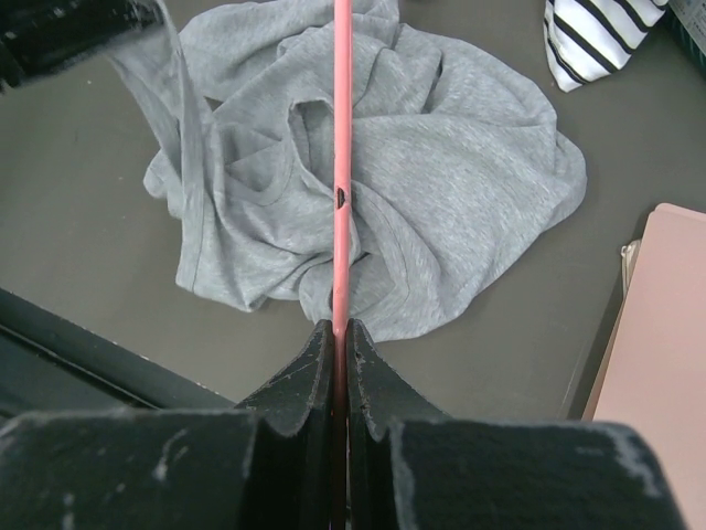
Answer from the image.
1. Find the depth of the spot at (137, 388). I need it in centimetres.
38.4
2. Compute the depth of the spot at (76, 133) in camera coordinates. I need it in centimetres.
43.5
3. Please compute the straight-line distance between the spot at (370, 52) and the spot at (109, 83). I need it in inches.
11.4
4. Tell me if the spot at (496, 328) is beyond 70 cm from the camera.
no
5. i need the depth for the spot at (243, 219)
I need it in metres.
0.343
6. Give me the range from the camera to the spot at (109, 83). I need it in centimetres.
43.5
